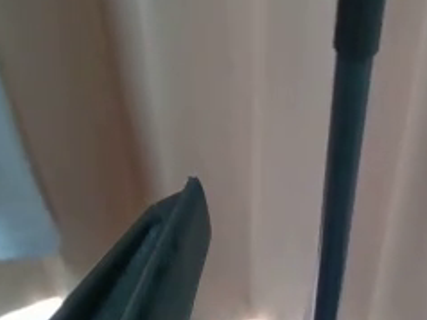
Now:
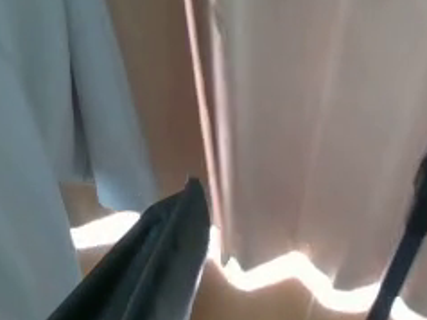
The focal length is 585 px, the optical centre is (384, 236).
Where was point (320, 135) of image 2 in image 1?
[251, 142]
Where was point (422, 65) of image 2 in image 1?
hidden
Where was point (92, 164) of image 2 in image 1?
out of view
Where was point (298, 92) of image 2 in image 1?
[217, 87]
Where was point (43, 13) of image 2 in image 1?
out of view
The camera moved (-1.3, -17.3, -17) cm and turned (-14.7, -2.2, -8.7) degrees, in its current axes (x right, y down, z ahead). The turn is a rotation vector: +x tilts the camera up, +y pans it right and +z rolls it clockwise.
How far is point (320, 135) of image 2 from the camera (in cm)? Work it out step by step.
In image 1: (251, 142)
Lens distortion: small
Corrected for the turn = (251, 142) rotated by (14.7, 2.2, 8.7) degrees = (293, -40)
Disparity in y = -40 - 135 = -175 px
Pixels from centre = -40 - 236 = -276 px
Depth = (focal length * move down - pixels from centre * move ahead) / disparity = (585 * (-17.3) - (-276) * (-17)) / (-175) = (-10120.5 - 4692) / (-175) = -14812.5 / (-175) = 84.6 cm
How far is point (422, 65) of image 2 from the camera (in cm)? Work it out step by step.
In image 1: hidden, so can't triangulate
Estimated depth ≈ 70.6 cm
